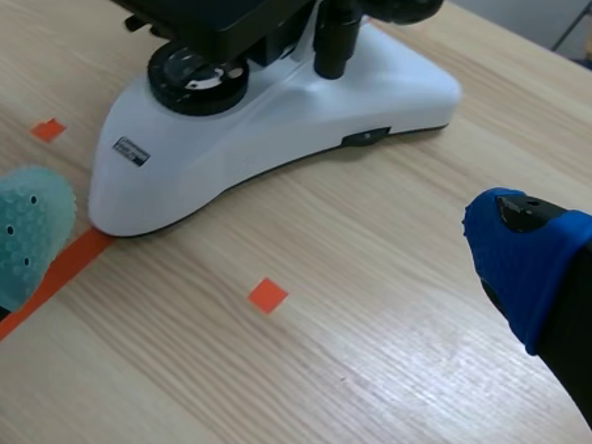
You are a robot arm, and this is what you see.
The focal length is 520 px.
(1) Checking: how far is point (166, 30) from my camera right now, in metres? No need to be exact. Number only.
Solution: 0.21
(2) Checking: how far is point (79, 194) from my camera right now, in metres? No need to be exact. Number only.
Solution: 0.37
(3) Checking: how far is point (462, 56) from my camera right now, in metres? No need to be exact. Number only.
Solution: 0.50
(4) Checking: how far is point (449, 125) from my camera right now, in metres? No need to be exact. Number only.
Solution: 0.45
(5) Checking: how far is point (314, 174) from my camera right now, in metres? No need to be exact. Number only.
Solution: 0.40
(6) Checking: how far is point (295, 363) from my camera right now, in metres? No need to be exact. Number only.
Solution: 0.32
